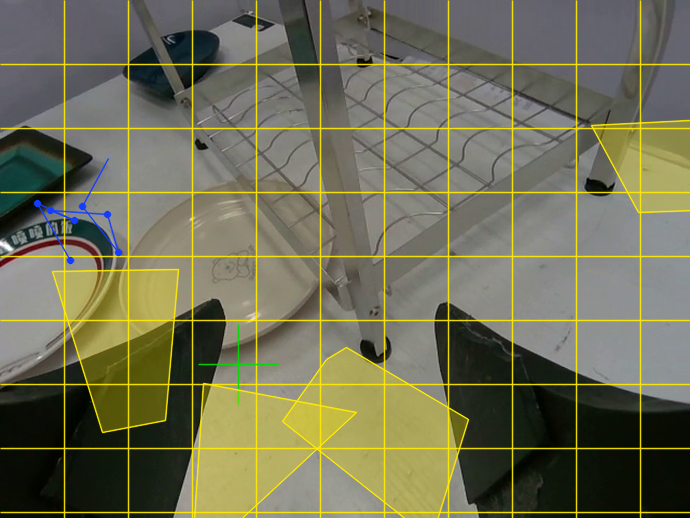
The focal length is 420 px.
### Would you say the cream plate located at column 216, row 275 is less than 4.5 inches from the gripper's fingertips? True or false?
false

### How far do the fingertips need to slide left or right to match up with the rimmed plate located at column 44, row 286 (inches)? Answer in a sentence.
Compared with the fingertips, the rimmed plate located at column 44, row 286 sits off to the side by 11.9 inches to the left.

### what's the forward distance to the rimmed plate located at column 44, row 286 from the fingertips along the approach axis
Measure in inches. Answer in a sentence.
Along the gripper's pointing direction, the rimmed plate located at column 44, row 286 lies ahead of the fingertips by 6.6 inches.

